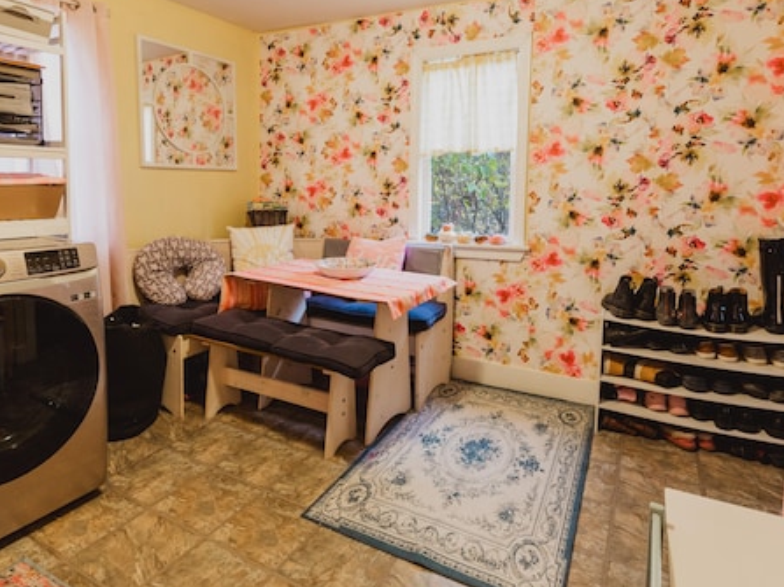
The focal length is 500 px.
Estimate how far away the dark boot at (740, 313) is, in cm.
232.6
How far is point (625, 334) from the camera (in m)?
2.49
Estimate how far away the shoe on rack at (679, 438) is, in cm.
240.2
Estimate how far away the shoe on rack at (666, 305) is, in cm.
241.6
